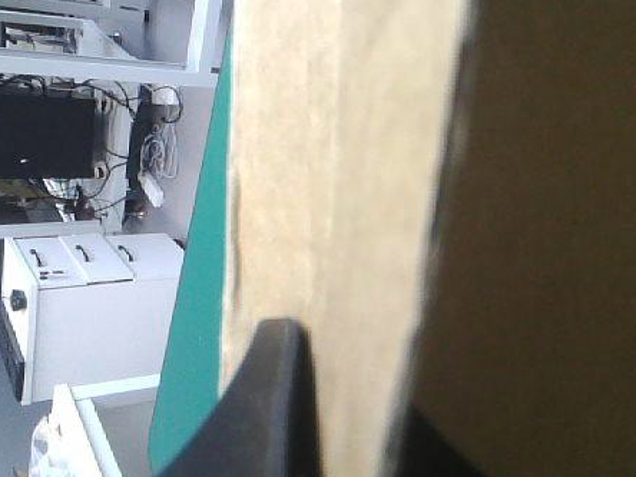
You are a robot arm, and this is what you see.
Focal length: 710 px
Operator: How far away does the point at 86,318 sit from the point where this was shot?
A: 2.04m B: 1.03m
Robot: A
Operator: How far away does the point at 172,237 sit from the point where this was shot?
A: 2.39m B: 0.71m C: 1.30m
Robot: A
Operator: How far away does the point at 291,460 sit from the point where this was shot?
A: 0.02m B: 0.04m C: 0.08m
Robot: C
Operator: How far away does the point at 138,17 sit from the point where this was shot?
A: 0.56m B: 2.55m C: 5.45m D: 1.19m
Robot: B
Operator: How far away does the point at 301,433 sit from the point where this was shot?
A: 0.10m B: 0.18m
Robot: A
Operator: How far away does the point at 257,384 sit from the point where this was shot?
A: 0.40m B: 0.05m C: 0.20m D: 0.10m
Robot: D
Operator: What depth would a depth sensor at the camera report for the point at 135,141?
A: 4.28m B: 2.46m
Robot: B
